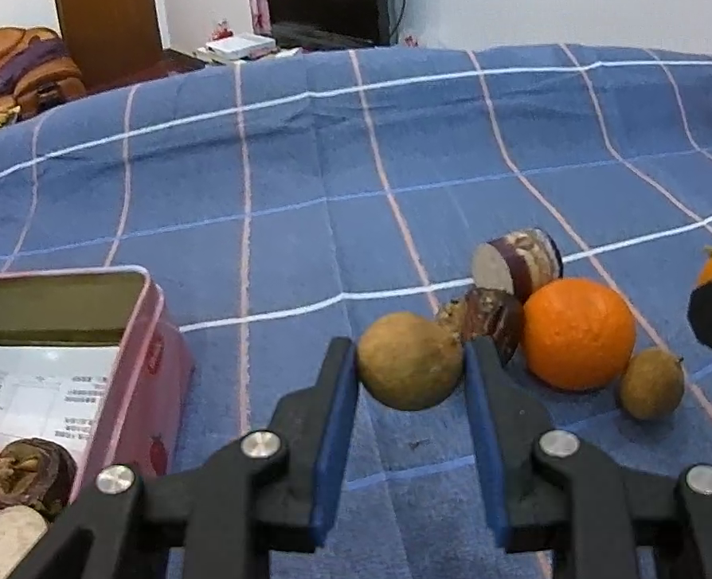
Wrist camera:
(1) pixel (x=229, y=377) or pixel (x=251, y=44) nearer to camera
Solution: pixel (x=229, y=377)
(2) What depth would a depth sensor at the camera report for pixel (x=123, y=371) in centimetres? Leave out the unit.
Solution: 14.8
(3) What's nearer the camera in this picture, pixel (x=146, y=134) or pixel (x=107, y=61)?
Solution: pixel (x=146, y=134)
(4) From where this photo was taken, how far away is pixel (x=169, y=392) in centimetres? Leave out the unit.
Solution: 17.9
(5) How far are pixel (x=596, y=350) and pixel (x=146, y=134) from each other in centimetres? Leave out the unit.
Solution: 31.8
